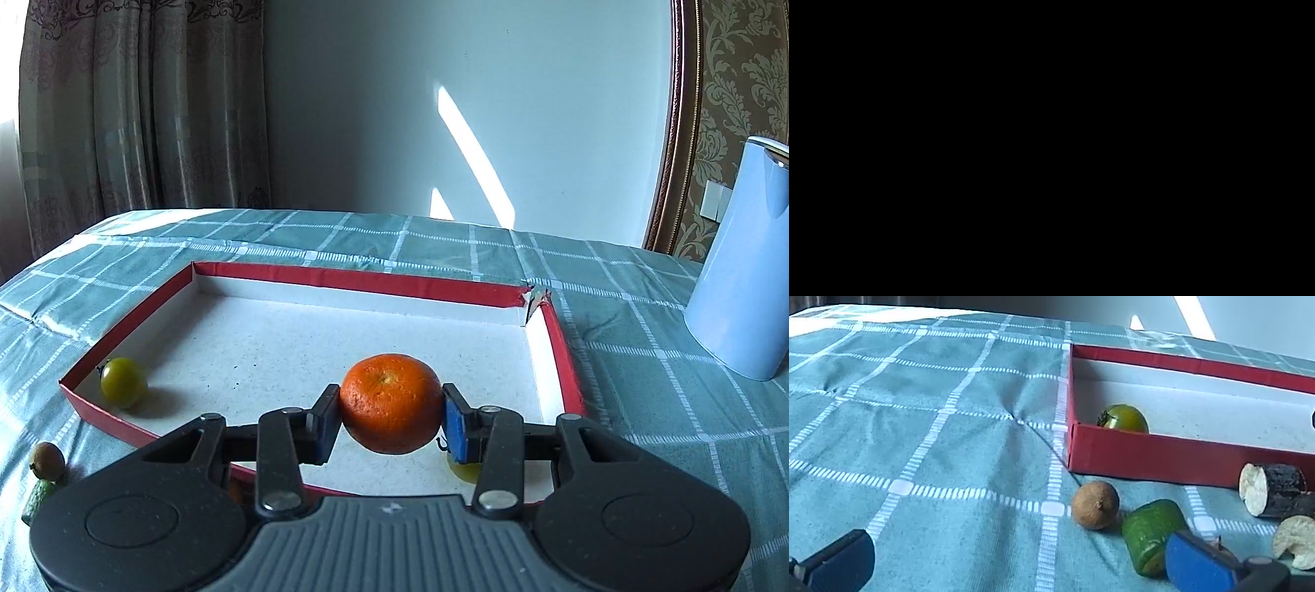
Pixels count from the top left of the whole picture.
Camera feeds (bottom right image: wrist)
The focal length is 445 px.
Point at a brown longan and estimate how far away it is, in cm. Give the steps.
Pixel: (1095, 505)
Opposite edges: (1094, 480), (1094, 531)
Apparent span = 531 - 480 = 51 px
True span ≈ 2.6 cm
Depth = focal length · true span / apparent span = 445 · 2.6 / 51 = 22.7 cm
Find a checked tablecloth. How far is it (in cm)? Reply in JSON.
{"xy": [892, 431], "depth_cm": 31.0}
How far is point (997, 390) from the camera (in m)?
0.387
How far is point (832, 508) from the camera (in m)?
0.224
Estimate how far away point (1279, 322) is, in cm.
101.2
